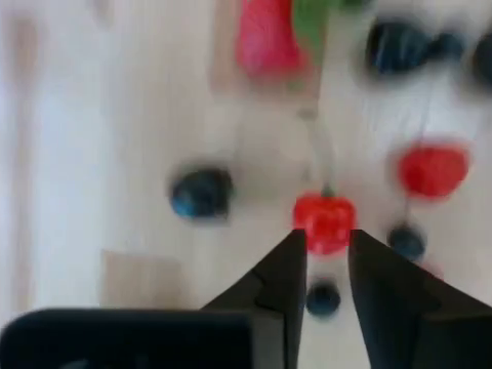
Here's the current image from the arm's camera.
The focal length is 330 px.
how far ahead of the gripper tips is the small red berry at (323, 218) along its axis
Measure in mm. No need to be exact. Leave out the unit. 15
